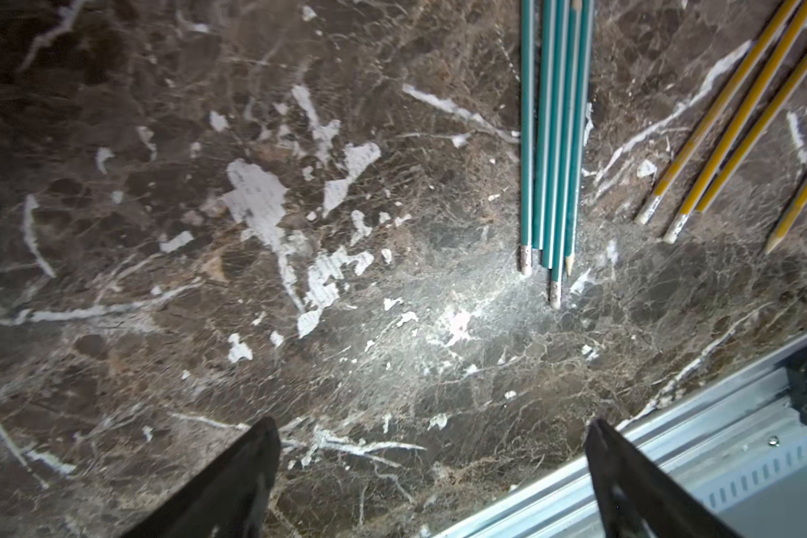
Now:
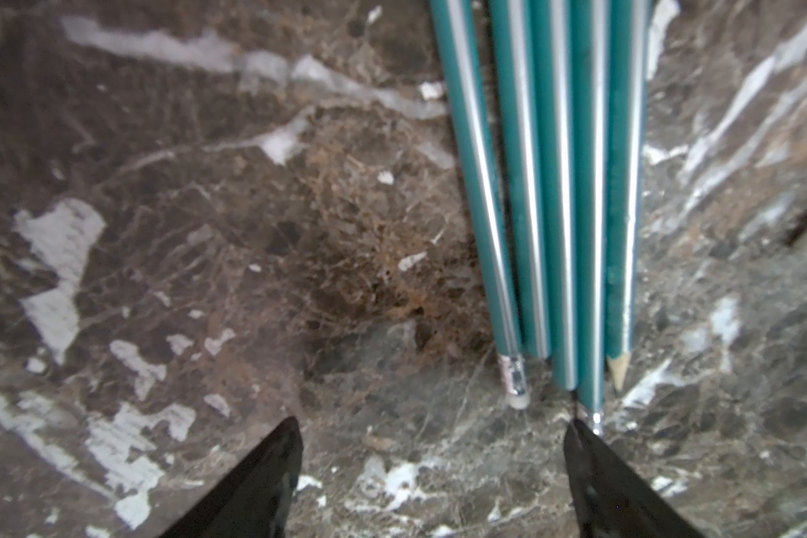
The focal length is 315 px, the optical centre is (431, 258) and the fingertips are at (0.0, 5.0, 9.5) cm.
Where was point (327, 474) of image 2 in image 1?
[423, 312]
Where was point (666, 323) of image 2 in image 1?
[589, 248]
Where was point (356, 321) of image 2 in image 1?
[464, 221]
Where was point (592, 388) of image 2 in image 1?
[558, 272]
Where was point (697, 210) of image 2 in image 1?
[600, 198]
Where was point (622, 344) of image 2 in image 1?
[572, 249]
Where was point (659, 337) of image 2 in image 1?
[586, 255]
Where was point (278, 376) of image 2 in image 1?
[421, 244]
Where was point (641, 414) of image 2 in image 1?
[578, 299]
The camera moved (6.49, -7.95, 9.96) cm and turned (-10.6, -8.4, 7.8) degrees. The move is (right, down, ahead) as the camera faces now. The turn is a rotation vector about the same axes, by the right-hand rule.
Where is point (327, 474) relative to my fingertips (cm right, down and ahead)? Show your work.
Match in image 1: (423, 312)
Lens distortion: small
Without the rotation = (423, 312) rotated by (10.6, 8.4, -7.8) degrees = (473, 251)
Disparity in y = 251 - 474 = -223 px
Pixels from centre = 251 - 258 = -7 px
Depth = (focal length × move down - pixels from centre × move ahead) / disparity = (315 × (-7.95) - (-7) × 9.96) / (-223) = (-2504.25 - (-69.72)) / (-223) = -2434.53 / (-223) = 10.9 cm
Right of the camera ≈ -3.6 cm
Down from the camera ≈ 7.0 cm
Offset = (right, down, depth) - fingertips = (-3.6, 7.0, 10.9) - (0.0, 5.0, 9.5) = (-3.6, 2.0, 1.4) cm
Would the fingertips close on that exact spot? no
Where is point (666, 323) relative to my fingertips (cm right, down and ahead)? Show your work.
Match in image 1: (589, 248)
Lens distortion: small
Without the rotation = (589, 248) rotated by (10.6, 8.4, -7.8) degrees = (651, 157)
Disparity in y = 157 - 323 = -166 px
Pixels from centre = 157 - 258 = -101 px
Depth = (focal length × move down - pixels from centre × move ahead) / disparity = (315 × (-7.95) - (-101) × 9.96) / (-166) = (-2504.25 - (-1005.96)) / (-166) = -1498.29 / (-166) = 9.0 cm
Right of the camera ≈ 6.8 cm
Down from the camera ≈ 1.7 cm
Offset = (right, down, depth) - fingertips = (6.8, 1.7, 9.0) - (0.0, 5.0, 9.5) = (6.8, -3.3, -0.5) cm
Would the fingertips close on that exact spot? no
